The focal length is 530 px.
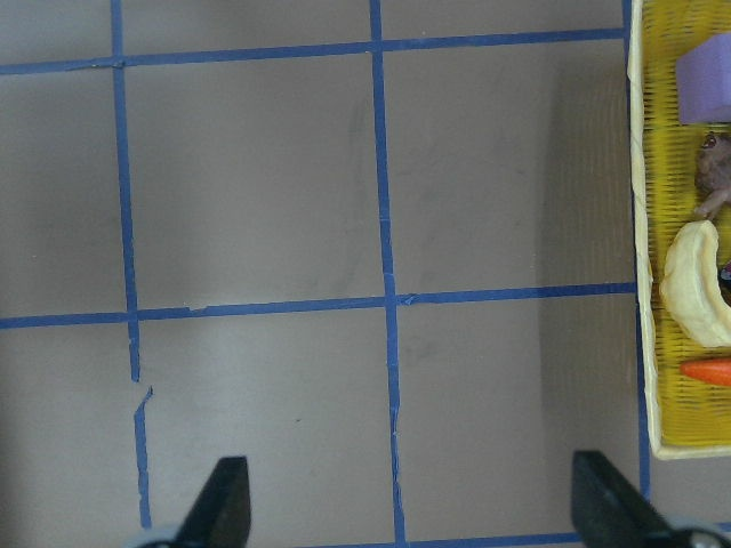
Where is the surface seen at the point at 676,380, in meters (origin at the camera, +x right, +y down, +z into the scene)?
(0.288, 0.097, 0.492)

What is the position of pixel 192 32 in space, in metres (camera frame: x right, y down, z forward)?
(-0.162, -0.227, 0.492)

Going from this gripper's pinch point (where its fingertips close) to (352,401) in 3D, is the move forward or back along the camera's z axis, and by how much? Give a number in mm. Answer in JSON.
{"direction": "forward", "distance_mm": 346}

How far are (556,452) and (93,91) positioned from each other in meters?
0.556

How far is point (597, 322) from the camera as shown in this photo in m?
0.503

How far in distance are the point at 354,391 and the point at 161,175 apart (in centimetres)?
27.3

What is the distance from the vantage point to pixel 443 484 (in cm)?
50.9

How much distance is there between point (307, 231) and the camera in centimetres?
50.0

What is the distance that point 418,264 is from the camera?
0.501 m

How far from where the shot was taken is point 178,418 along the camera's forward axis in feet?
1.664

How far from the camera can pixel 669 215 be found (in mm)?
494

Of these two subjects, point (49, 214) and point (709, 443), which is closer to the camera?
point (709, 443)

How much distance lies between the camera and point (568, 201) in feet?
1.636

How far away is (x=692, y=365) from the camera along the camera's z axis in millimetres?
479

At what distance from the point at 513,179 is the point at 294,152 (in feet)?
0.679

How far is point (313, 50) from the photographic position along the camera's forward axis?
493 mm

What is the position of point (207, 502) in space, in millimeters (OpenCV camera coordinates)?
(-36, 52, 121)

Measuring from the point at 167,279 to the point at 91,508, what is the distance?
0.773 feet

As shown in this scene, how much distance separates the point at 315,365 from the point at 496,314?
0.178 metres

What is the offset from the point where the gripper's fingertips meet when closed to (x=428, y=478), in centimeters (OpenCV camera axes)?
(4.7, 13.7, 34.9)

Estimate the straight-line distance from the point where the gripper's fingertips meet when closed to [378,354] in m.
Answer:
0.344

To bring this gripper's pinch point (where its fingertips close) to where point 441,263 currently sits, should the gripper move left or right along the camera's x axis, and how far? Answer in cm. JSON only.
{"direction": "right", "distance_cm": 5.8}

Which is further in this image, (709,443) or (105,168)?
(105,168)

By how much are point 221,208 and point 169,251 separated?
64 mm
